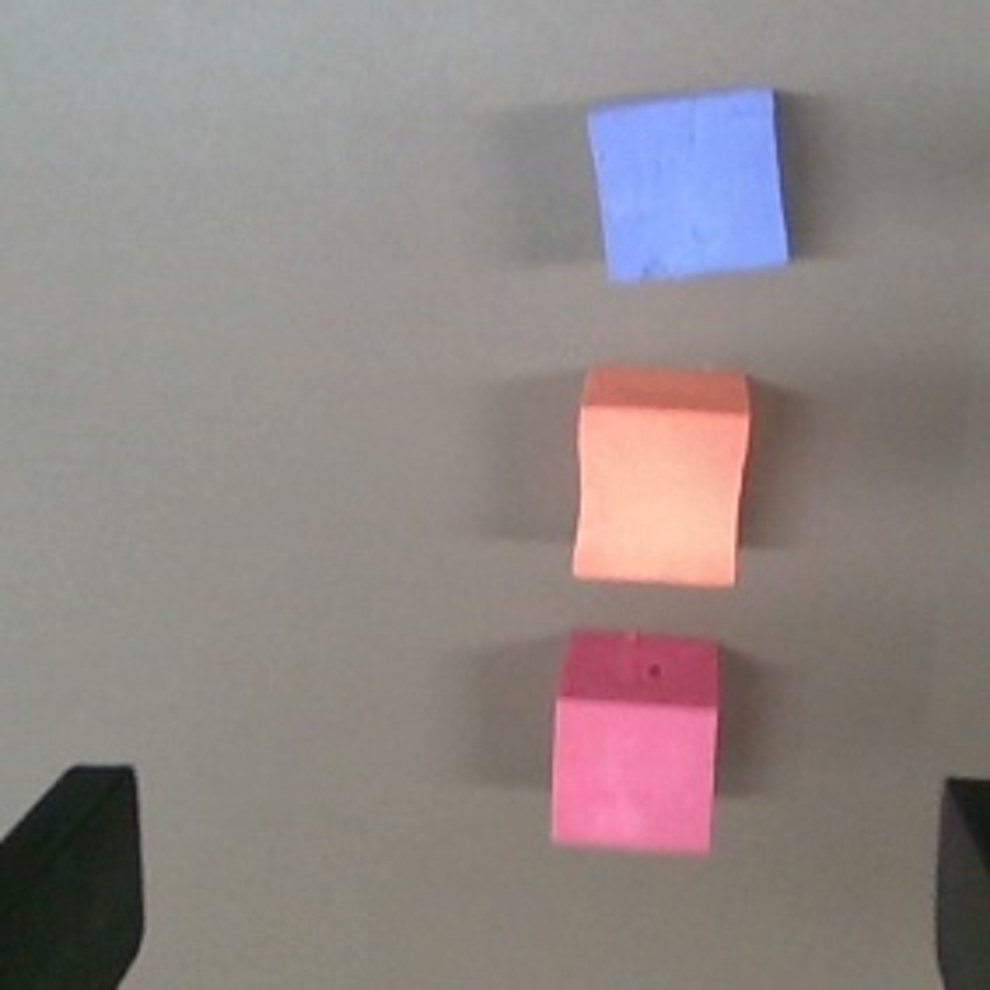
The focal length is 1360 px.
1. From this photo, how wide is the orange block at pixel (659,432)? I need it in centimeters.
around 5.5 cm
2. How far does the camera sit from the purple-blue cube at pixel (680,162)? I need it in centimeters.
around 45.4 cm
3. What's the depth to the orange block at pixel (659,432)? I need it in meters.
around 0.473 m
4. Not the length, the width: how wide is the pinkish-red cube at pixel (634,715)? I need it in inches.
around 2.3 in
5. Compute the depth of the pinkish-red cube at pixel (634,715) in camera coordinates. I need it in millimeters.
around 497 mm
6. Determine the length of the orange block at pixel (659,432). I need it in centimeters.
around 7.7 cm
